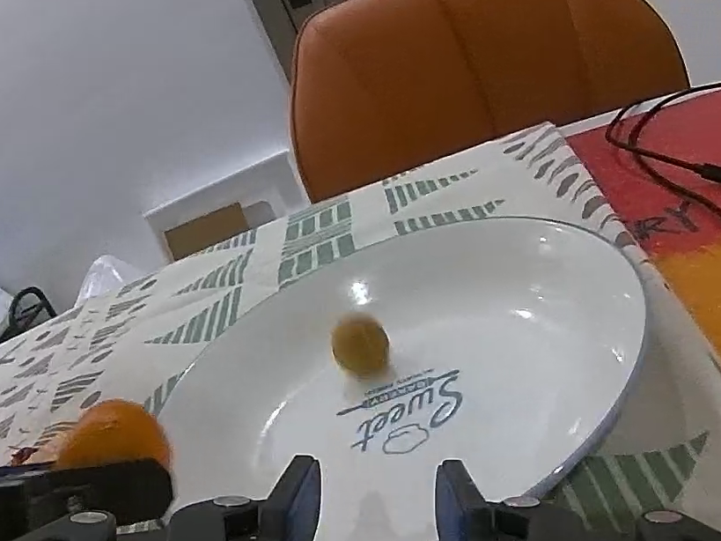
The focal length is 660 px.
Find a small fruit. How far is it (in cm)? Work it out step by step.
Location: (361, 344)
Endpoints: (360, 313), (360, 376)
Apparent span = 376 − 313 = 63 px
Actual span ≈ 2.9 cm
Depth = focal length × actual span ÷ apparent span = 660 × 2.9 ÷ 63 = 30.4 cm
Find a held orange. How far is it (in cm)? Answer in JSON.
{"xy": [114, 431], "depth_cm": 19.8}
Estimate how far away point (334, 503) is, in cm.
24.1
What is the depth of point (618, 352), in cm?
20.8
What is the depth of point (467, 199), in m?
0.44
